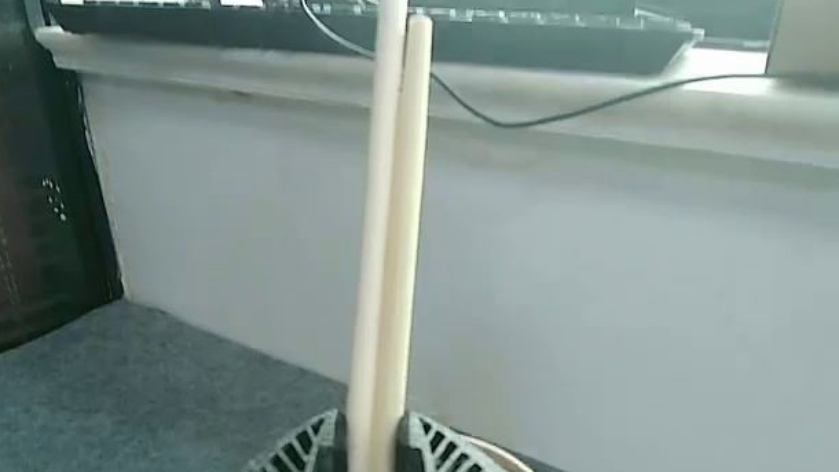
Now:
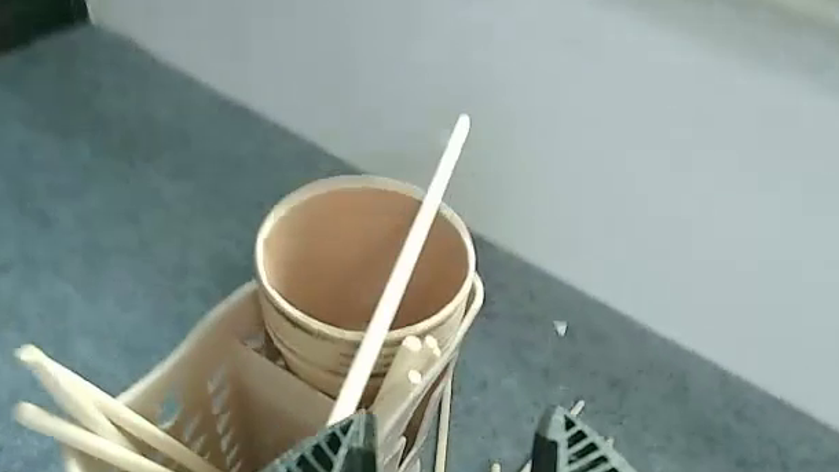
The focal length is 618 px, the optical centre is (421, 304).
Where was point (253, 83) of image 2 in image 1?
[279, 332]
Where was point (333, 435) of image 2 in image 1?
on the gripper
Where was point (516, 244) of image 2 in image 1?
[582, 465]
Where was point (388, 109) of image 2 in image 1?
[417, 338]
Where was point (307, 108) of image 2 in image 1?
[334, 348]
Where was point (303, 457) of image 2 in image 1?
on the gripper
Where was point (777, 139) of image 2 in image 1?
out of view
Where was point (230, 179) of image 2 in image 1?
[257, 434]
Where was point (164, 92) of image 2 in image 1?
[191, 354]
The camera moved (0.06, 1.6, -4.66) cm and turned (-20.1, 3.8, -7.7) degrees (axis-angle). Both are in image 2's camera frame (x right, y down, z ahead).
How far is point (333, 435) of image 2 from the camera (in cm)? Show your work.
Match in image 1: it moves with the camera, so can't triangulate
Depth by eye: about 12.0 cm
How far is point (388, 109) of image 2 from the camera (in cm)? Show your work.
Match in image 1: (417, 338)
Lens distortion: small
Without the rotation = (417, 338) rotated by (20.1, -3.8, 7.7) degrees = (385, 112)
Shift in x = 385 - 388 = -3 px, too small to triangulate
Depth by eye: about 48.4 cm
